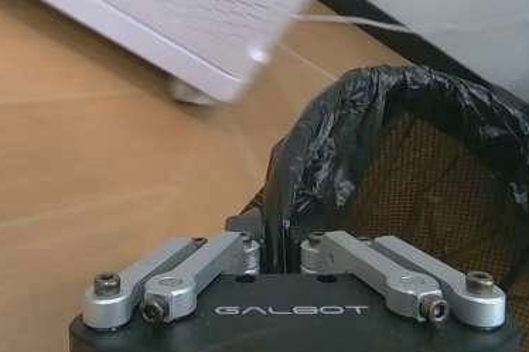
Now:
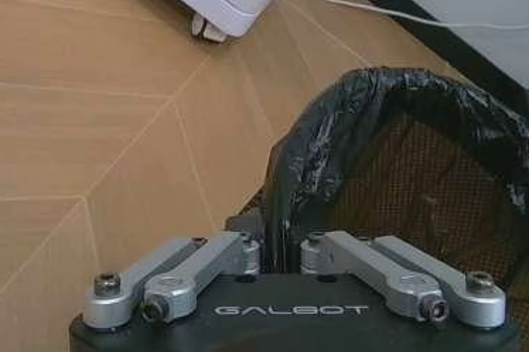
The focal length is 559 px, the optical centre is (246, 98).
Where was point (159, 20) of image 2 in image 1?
[138, 89]
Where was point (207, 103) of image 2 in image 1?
[209, 181]
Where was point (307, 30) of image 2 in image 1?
[283, 61]
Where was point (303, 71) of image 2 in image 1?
[290, 112]
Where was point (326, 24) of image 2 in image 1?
[298, 49]
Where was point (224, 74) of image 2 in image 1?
[217, 139]
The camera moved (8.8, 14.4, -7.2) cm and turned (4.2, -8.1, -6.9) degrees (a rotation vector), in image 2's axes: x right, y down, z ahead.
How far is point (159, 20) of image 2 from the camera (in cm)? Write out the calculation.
Match in image 1: (138, 89)
Lens distortion: small
With the camera's turn undone = (138, 89) rotated by (-4.2, 8.1, 6.9) degrees = (217, 122)
Shift in y = 122 - 20 = 102 px
Pixels from centre = 122 - 98 = 24 px
Depth = (focal length * move down - pixels from centre * move ahead) / shift = (559 * 14.4 - 24 * (-7.2)) / 102 = (8049.6 - (-172.8)) / 102 = 8222.4 / 102 = 80.6 cm
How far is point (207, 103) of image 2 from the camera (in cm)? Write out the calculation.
Match in image 1: (209, 181)
Lens distortion: small
With the camera's turn undone = (209, 181) rotated by (-4.2, 8.1, 6.9) degrees = (276, 223)
Shift in y = 223 - 103 = 120 px
Pixels from centre = 223 - 98 = 125 px
Depth = (focal length * move down - pixels from centre * move ahead) / shift = (559 * 14.4 - 125 * (-7.2)) / 120 = (8049.6 - (-900)) / 120 = 8949.6 / 120 = 74.6 cm
